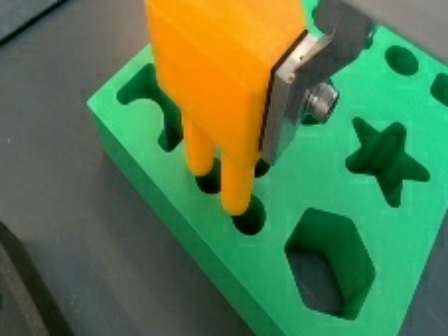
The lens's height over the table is 228 millimeters.
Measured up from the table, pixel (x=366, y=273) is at 39 millimeters.
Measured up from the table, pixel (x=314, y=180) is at 50 millimeters.
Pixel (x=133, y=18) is 0 millimeters above the table.
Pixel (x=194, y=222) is 49 millimeters above the table.
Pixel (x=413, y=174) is 41 millimeters above the table.
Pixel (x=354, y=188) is 49 millimeters above the table.
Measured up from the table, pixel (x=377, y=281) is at 49 millimeters.
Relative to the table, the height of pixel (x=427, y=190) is 49 millimeters.
